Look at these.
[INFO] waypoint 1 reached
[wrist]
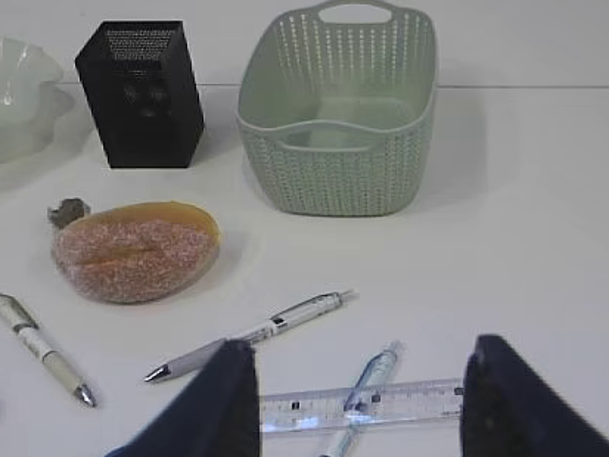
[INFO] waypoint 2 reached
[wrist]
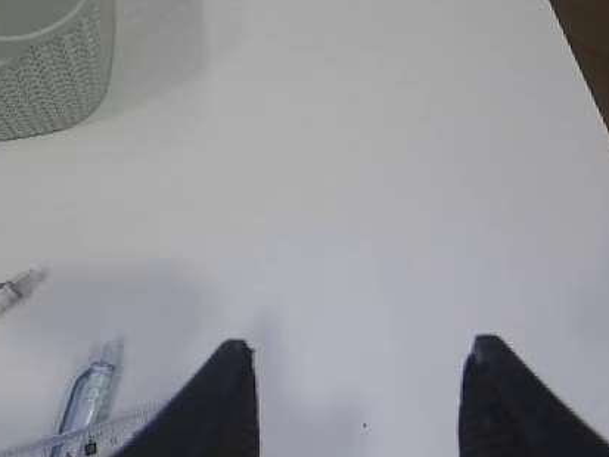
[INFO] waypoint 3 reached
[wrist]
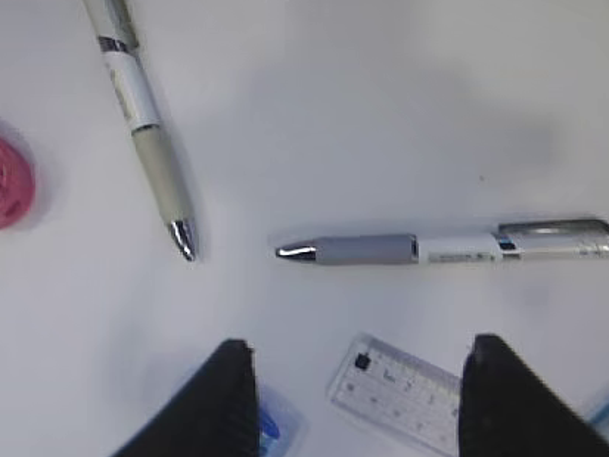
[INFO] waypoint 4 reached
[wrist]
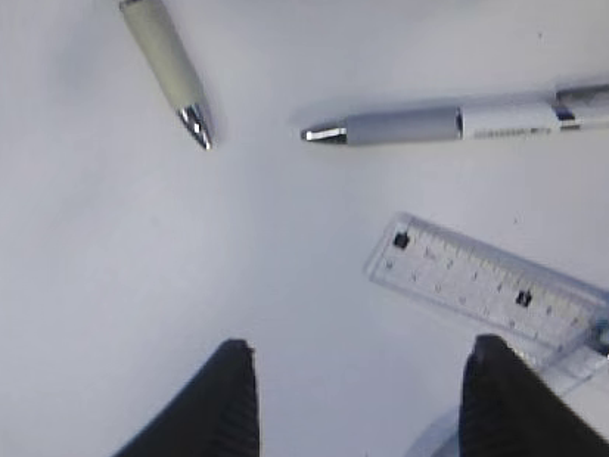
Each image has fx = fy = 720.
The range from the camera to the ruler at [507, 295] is 263 millimeters.
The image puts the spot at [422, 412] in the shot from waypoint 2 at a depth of 353 millimeters.
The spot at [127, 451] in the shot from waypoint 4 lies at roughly 86 millimeters from the camera.
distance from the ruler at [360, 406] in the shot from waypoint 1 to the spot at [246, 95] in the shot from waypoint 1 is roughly 276 millimeters
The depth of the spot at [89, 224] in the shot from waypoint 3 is 299 millimeters.
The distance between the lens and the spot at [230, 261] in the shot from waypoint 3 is 294 millimeters.
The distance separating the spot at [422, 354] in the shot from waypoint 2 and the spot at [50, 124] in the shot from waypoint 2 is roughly 236 millimeters.
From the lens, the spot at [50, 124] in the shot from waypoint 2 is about 410 millimeters away.
